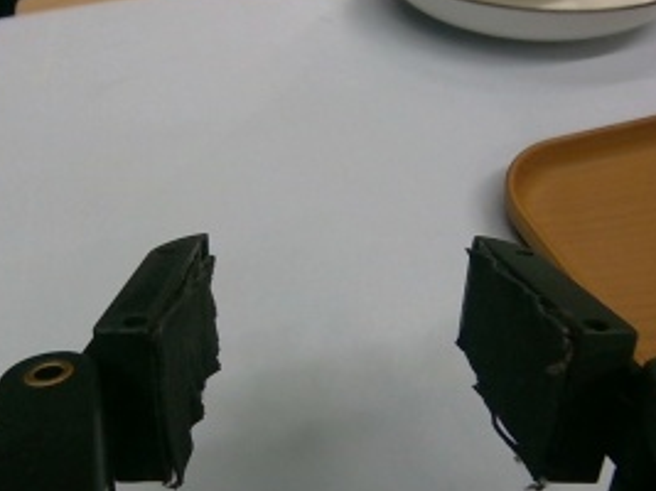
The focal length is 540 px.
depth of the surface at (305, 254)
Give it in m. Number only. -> 0.201
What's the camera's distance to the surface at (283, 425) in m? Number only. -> 0.156
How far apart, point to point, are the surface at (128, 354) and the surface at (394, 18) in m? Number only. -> 0.303
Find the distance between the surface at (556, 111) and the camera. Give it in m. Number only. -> 0.261
